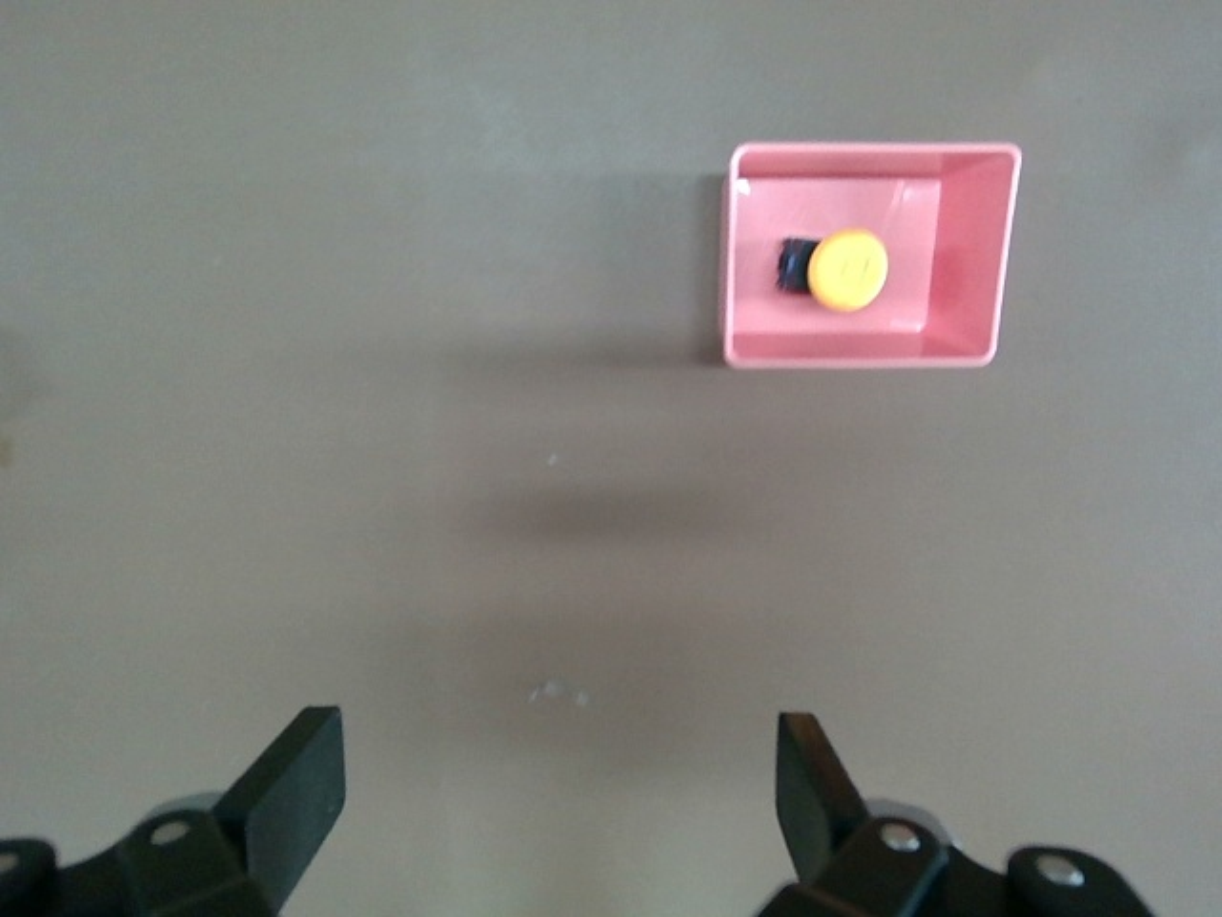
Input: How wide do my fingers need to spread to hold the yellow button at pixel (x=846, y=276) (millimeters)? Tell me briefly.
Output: That'd be about 39 millimeters.
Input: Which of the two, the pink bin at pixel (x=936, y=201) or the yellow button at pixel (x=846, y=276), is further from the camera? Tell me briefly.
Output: It's the pink bin.
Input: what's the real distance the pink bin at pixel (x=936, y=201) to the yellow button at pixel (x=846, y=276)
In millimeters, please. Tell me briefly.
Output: 117 millimeters
